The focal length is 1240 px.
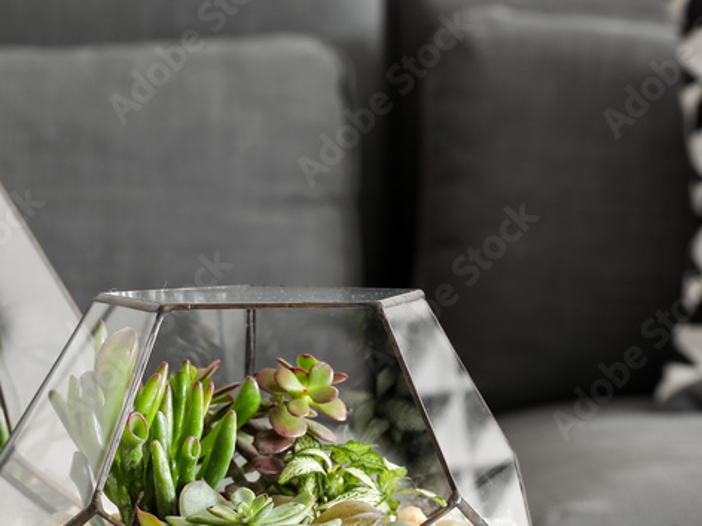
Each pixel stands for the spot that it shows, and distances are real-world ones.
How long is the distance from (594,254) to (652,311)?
0.10 m

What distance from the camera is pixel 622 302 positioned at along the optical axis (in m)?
1.51

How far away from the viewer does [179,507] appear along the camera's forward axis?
0.47 metres

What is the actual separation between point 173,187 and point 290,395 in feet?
3.12

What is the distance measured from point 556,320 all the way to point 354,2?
0.52 m

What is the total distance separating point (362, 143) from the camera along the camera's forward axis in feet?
5.59

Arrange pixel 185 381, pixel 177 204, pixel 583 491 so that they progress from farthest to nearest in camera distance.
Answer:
1. pixel 177 204
2. pixel 583 491
3. pixel 185 381

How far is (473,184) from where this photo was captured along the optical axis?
1.55m

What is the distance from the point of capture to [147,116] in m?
1.44

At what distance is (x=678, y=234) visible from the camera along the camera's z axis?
1518 mm

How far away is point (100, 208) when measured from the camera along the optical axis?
140 cm

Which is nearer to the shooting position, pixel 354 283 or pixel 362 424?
pixel 362 424

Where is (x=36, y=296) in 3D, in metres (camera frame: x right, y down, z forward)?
(-0.16, 0.02, 0.63)

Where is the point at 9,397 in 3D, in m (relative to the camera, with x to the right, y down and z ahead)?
(-0.17, 0.07, 0.61)

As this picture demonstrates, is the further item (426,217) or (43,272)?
(426,217)

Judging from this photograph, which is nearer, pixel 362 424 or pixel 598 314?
pixel 362 424

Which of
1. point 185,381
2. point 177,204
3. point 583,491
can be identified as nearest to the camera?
point 185,381

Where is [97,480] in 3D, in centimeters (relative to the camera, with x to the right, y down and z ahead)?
(-9, 8, 45)

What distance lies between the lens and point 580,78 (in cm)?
155

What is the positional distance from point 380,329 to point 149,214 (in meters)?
0.96

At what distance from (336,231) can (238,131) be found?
0.56 ft

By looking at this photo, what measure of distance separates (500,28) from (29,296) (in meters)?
1.06

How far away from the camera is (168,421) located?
481mm
